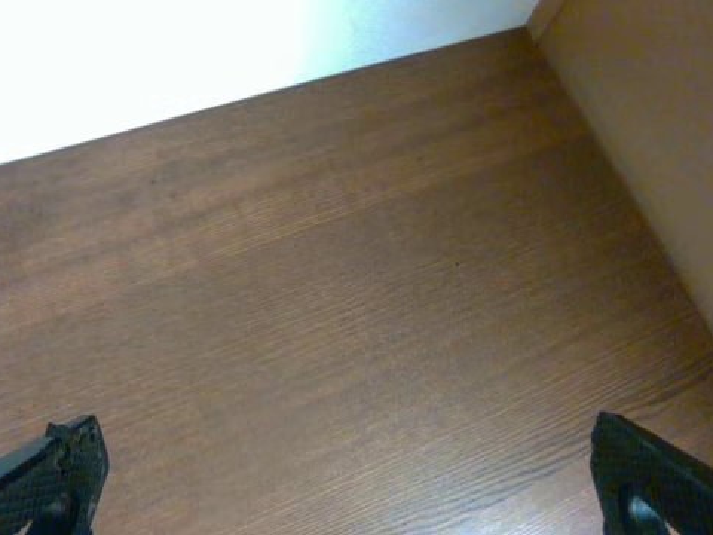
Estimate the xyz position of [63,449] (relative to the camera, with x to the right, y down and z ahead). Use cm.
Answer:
(-5.0, 3.1, 7.9)

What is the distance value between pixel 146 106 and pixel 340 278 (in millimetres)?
232

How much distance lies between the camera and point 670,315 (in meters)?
0.470

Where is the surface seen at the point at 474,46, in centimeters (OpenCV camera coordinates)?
(13.0, -24.4, 53.6)

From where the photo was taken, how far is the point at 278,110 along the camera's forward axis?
46.8 cm

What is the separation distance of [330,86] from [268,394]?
0.306 m

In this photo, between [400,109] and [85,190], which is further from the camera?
[400,109]

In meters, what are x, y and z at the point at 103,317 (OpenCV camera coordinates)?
(-0.206, 0.040, 0.382)

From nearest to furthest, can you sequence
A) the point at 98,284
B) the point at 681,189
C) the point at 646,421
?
the point at 98,284, the point at 646,421, the point at 681,189

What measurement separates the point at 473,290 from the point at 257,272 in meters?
0.194

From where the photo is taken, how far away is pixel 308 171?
0.453 m

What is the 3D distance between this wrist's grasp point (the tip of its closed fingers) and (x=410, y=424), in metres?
0.320

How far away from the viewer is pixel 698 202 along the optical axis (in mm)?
452

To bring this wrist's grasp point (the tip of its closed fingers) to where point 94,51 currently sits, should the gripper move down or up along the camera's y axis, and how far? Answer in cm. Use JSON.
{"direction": "up", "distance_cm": 19.5}

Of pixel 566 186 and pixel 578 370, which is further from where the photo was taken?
pixel 566 186

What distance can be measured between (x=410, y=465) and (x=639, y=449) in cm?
33.1

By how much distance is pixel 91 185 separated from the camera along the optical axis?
0.414 metres

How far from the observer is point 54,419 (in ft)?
1.157

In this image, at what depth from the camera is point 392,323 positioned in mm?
421

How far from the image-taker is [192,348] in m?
0.386

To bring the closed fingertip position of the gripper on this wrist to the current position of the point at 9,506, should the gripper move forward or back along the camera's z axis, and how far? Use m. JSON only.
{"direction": "back", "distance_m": 0.028}

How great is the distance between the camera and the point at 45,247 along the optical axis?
0.391 metres

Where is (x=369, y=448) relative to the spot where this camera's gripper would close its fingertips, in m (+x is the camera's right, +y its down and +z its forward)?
(0.014, 0.110, 0.291)

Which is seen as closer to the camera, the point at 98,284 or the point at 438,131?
the point at 98,284

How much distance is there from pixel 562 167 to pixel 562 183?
0.77 inches

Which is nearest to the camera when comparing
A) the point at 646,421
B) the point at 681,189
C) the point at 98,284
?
the point at 98,284

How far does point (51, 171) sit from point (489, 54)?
460mm
